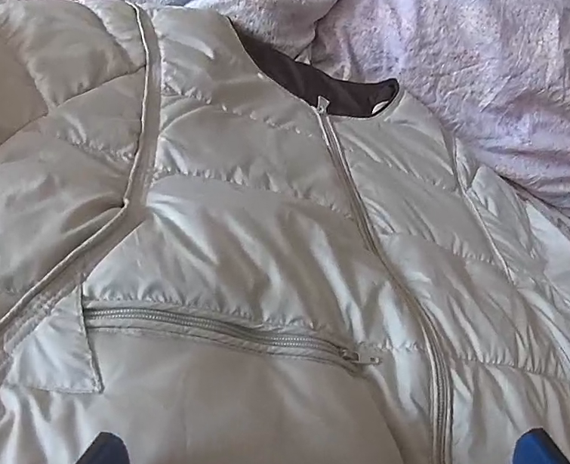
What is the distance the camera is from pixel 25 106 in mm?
227

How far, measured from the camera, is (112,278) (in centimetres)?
16.0

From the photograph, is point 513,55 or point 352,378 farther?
point 513,55

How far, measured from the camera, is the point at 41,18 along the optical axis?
0.29 m

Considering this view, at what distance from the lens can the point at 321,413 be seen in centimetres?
15.6

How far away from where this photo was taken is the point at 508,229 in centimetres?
40.7

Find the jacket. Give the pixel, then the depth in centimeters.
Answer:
(206,360), 15.0 centimeters

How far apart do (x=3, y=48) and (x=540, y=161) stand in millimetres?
633

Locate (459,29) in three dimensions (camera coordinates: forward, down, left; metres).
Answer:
(0.494, -0.251, -0.201)

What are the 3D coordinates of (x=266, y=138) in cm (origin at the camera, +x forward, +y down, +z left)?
(31.3, -6.4, 1.3)

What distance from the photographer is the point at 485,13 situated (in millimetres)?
477

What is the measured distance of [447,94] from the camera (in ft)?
1.73

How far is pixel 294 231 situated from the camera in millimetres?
221

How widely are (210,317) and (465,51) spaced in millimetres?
487

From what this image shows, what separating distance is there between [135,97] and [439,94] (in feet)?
1.25

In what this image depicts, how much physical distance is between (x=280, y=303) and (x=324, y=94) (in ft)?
0.97

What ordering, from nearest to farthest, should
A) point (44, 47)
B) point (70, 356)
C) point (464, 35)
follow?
1. point (70, 356)
2. point (44, 47)
3. point (464, 35)

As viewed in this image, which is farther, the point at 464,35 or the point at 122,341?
the point at 464,35
